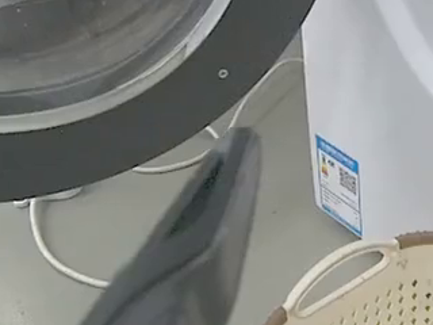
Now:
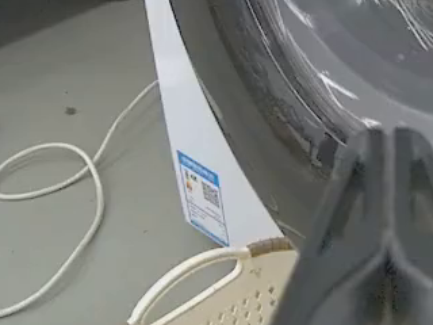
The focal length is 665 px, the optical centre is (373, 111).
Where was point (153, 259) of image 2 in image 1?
[283, 240]
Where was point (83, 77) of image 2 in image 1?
hidden
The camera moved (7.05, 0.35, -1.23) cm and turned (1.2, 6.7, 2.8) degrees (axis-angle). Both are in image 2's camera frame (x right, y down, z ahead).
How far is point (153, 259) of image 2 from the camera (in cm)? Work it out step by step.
In image 1: (283, 240)
Lens distortion: small
With the camera's turn undone = (283, 240) rotated by (-1.2, -6.7, -2.8) degrees = (209, 264)
Shift in x = 209 − 153 = 56 px
Pixels from centre = 209 − 373 = -164 px
Depth = (focal length × move right − pixels from centre × move ahead) ÷ shift = (665 × 7.05 − (-164) × (-1.23)) ÷ 56 = (4688.25 − 201.72) ÷ 56 = 4486.53 ÷ 56 = 80.1 cm
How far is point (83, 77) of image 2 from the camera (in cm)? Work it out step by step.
In image 1: hidden, so can't triangulate
Estimated depth ≈ 115.6 cm
